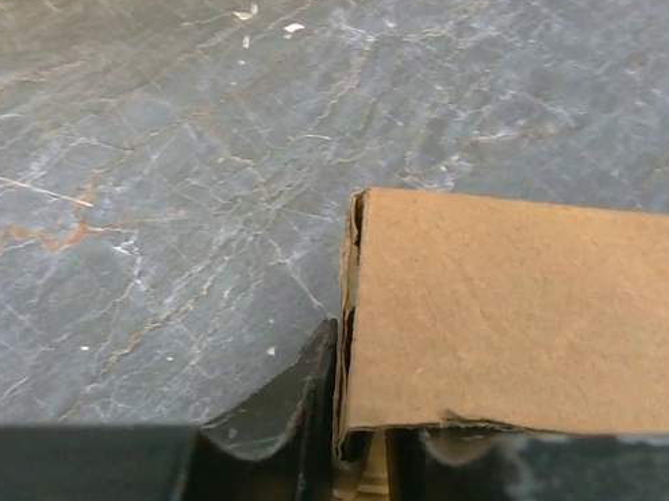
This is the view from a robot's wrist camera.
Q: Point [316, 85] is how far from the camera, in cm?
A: 23.6
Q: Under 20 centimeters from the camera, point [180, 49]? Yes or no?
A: No
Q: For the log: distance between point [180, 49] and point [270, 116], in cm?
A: 5.8
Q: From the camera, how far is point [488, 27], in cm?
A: 25.3
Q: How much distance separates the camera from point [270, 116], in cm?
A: 22.8
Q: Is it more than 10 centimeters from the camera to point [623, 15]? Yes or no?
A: Yes
